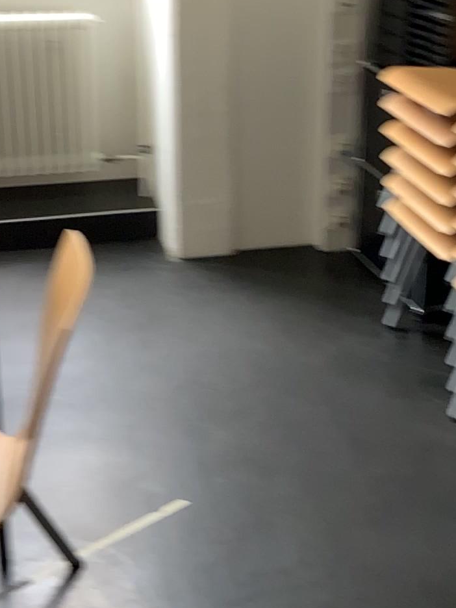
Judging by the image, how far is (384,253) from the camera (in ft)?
10.3

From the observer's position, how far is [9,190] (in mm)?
3885

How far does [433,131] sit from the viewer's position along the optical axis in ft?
8.36

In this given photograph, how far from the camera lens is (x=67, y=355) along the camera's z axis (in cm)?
312

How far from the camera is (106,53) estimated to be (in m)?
3.90

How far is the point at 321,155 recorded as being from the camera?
3.66m

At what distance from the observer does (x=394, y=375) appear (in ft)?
10.0

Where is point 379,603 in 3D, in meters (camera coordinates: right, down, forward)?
(0.32, 0.62, 2.23)

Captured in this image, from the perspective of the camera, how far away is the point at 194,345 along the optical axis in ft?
10.5

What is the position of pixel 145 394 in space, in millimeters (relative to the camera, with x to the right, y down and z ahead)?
(-226, 246, 2950)

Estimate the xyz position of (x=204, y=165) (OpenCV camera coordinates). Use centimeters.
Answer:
(-8, -48, 359)

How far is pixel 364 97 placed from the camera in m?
3.39
